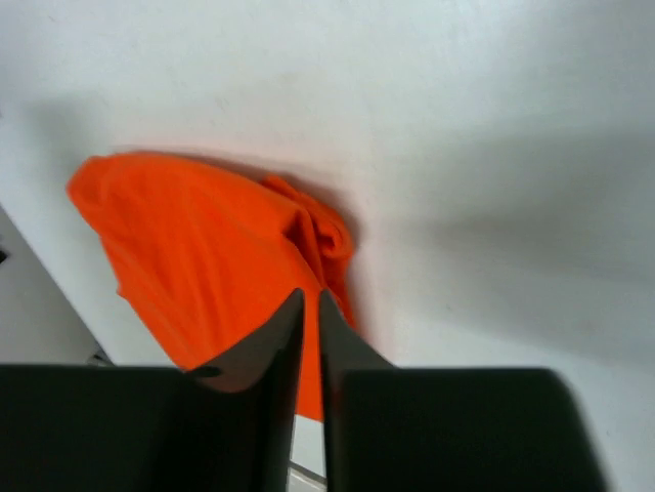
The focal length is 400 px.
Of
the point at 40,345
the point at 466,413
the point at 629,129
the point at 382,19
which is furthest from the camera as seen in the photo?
the point at 40,345

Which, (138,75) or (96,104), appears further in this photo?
(96,104)

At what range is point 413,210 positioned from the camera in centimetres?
19.9

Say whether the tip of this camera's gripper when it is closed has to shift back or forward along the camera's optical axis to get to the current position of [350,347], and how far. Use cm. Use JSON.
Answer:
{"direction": "back", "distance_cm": 5.8}

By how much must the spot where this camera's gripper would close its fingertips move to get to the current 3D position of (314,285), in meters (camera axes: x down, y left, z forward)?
(0.001, 0.001, 0.069)

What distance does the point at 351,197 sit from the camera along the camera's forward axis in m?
0.216

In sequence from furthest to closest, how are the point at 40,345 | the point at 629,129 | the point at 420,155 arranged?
the point at 40,345 → the point at 420,155 → the point at 629,129

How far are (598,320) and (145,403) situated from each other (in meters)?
0.199

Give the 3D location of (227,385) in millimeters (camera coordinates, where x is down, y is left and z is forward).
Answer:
(21, 16, 63)

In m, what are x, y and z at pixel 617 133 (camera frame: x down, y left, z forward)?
(-0.041, -0.100, 0.137)

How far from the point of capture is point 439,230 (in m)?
0.198

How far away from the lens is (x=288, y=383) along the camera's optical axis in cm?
11.5

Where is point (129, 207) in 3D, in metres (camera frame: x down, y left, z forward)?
(-0.034, 0.151, 0.303)

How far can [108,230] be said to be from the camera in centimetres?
31.7

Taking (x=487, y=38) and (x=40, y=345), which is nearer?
(x=487, y=38)

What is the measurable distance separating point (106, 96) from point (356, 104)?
205 millimetres

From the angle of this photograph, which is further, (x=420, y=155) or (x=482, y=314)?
(x=482, y=314)

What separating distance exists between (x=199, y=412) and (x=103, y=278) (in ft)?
1.730

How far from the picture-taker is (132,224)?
12.16 inches

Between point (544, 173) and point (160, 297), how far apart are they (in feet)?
0.942

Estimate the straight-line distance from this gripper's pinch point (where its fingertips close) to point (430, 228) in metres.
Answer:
0.082

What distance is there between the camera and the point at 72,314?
0.762 meters

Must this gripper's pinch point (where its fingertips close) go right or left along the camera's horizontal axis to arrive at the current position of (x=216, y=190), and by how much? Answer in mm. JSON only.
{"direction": "left", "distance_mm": 57}

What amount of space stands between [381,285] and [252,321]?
0.105 m

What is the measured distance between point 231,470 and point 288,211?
5.77 inches

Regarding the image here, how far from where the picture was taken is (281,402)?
0.106 metres

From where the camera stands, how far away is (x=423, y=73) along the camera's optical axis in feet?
0.527
